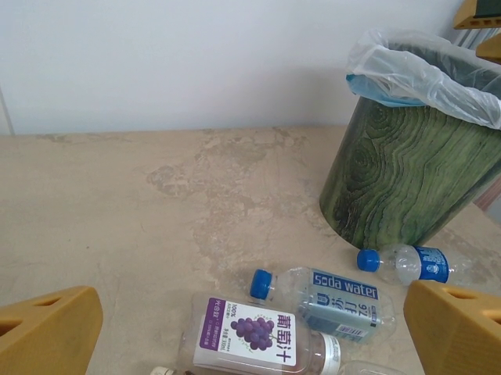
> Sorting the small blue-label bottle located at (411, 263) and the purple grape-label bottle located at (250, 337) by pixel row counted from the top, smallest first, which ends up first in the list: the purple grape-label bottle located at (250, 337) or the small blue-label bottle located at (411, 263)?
the small blue-label bottle
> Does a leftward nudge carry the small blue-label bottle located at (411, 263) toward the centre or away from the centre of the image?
toward the centre
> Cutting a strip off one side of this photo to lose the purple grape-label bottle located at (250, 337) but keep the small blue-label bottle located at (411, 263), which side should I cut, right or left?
left
